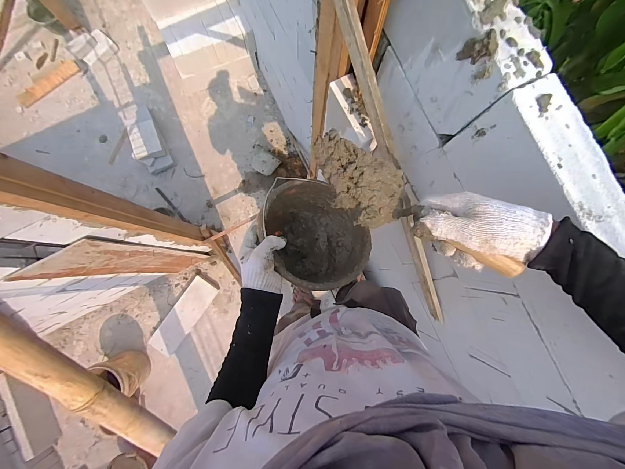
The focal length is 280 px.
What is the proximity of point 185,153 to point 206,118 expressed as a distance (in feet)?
1.073

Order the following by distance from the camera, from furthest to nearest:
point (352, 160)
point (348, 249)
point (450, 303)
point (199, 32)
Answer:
1. point (199, 32)
2. point (450, 303)
3. point (348, 249)
4. point (352, 160)

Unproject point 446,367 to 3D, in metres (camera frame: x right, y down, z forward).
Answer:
(0.544, 0.536, 1.113)

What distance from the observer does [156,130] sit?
6.794 ft

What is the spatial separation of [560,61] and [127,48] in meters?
2.756

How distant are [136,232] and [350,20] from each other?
106.3cm

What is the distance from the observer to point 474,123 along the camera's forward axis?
473 mm

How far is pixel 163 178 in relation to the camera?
2052 mm

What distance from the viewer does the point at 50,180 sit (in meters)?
0.706

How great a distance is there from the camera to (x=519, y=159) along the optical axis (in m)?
0.496

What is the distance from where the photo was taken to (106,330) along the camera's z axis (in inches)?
72.47

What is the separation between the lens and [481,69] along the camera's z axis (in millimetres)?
413

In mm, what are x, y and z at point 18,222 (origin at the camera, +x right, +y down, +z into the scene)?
(-765, -30, 717)

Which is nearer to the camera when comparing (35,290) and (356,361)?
(356,361)

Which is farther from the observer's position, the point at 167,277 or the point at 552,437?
the point at 167,277

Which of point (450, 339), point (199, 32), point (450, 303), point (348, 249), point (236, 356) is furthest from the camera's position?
point (199, 32)

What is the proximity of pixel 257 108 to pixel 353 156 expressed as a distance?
209.6cm

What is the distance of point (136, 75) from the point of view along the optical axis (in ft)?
7.071

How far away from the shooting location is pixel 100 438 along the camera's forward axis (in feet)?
5.753

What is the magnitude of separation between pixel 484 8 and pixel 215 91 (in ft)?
7.045

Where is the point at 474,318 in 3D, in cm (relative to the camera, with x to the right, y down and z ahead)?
(47.5, 24.6, 80.8)

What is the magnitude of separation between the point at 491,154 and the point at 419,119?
0.548 ft

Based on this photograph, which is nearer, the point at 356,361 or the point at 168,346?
the point at 356,361
